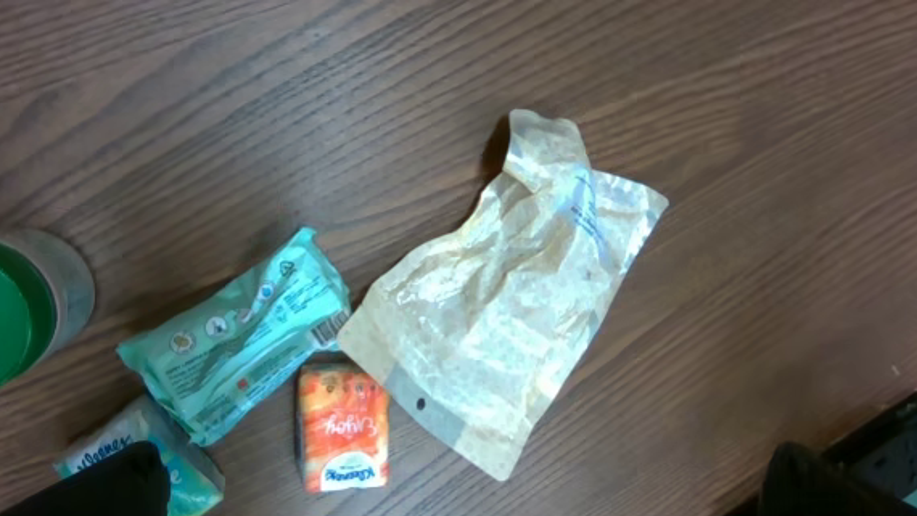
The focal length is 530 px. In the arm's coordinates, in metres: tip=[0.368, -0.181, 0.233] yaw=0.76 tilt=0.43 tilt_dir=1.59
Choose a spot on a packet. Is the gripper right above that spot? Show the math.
Packet: pixel (226, 352)
Where the gripper would land: (320, 295)
Error right in the image ≈ -0.052 m
Error up in the image ≈ -0.028 m
Image right, in the arm's axes = (cos(yaw), sin(yaw)) = (cos(0.76), sin(0.76)) = (0.725, 0.689)
Image up, in the arm's axes = (-sin(yaw), cos(yaw)) = (-0.689, 0.725)
Move = error right · image right + error up · image up = -0.052 · (0.725, 0.689) + (-0.028) · (-0.689, 0.725) = (-0.018, -0.056) m
Goal = tip + move = (0.368, -0.181) + (-0.018, -0.056) = (0.350, -0.237) m
Length of the move = √((-0.018)² + (-0.056)²) = 0.059 m
Lined up (within 0.02 m)? 0.059 ≥ 0.02, so no
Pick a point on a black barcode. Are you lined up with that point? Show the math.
Black barcode: pixel (325, 331)
Where the gripper would land: (320, 295)
Error right in the image ≈ 0.002 m
Error up in the image ≈ -0.020 m
Image right, in the arm's axes = (cos(yaw), sin(yaw)) = (cos(0.76), sin(0.76)) = (0.725, 0.689)
Image up, in the arm's axes = (-sin(yaw), cos(yaw)) = (-0.689, 0.725)
Move = error right · image right + error up · image up = 0.002 · (0.725, 0.689) + (-0.020) · (-0.689, 0.725) = (0.015, -0.013) m
Goal = tip + move = (0.368, -0.181) + (0.015, -0.013) = (0.383, -0.194) m
Length of the move = √(0.015² + (-0.013)²) = 0.01985 m
Lined up (within 0.02 m)? 0.01985 < 0.02, so yes
